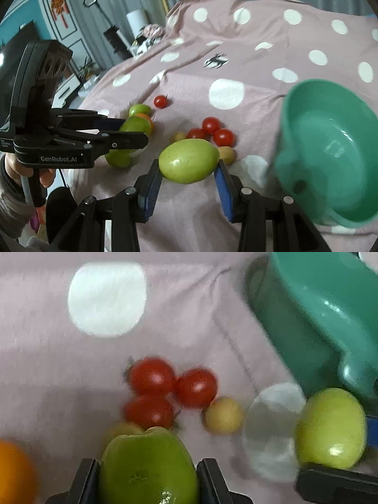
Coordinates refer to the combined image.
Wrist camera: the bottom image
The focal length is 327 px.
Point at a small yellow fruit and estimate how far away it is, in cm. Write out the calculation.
Position in the image: (222, 416)
Endpoints: (202, 416), (244, 416)
Span in the image = 244 − 202 = 42 px
Actual span ≈ 2.8 cm
Distance from the camera = focal length × actual span / span in the image = 327 × 2.8 / 42 = 21.8 cm
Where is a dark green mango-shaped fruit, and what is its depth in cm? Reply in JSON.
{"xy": [150, 495], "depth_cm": 9.7}
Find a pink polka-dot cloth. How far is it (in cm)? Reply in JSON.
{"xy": [47, 296], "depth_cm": 23.7}
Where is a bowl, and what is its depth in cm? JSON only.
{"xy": [354, 318], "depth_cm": 33.4}
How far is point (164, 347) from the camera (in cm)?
26.0
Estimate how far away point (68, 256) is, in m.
0.30
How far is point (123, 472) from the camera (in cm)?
10.3
